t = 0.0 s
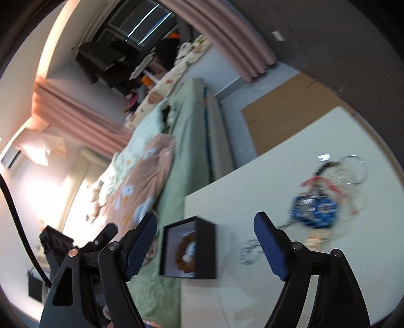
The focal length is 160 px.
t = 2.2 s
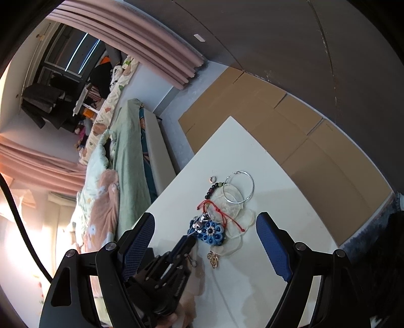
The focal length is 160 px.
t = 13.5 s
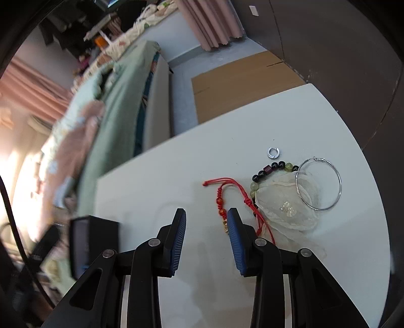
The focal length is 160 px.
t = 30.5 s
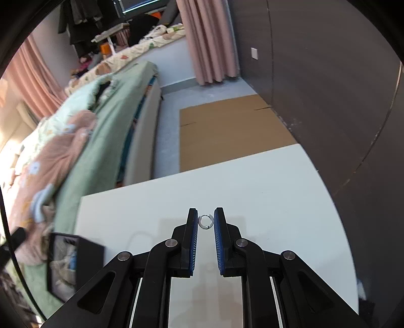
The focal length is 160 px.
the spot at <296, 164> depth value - 20 cm
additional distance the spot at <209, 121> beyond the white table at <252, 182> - 80 cm
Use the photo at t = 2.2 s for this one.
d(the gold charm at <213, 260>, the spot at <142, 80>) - 165 cm
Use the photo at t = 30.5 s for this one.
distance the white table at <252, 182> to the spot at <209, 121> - 88 cm
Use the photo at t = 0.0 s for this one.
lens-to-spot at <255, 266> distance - 20 cm
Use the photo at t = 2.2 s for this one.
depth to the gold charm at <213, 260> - 22 cm
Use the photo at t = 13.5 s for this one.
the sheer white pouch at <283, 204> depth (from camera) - 13 cm
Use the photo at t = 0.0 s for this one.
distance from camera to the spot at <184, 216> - 39 cm
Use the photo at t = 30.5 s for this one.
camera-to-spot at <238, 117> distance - 98 cm
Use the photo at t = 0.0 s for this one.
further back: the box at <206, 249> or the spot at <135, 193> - The spot at <135, 193>
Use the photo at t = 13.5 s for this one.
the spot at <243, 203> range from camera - 14 cm
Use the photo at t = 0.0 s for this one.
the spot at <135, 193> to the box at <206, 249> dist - 41 cm
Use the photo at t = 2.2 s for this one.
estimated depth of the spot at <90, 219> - 59 cm
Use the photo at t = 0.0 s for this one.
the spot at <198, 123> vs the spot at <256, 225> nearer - The spot at <256, 225>
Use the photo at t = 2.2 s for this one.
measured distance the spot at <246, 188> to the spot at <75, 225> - 171 cm
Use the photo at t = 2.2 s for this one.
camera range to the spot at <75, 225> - 111 cm
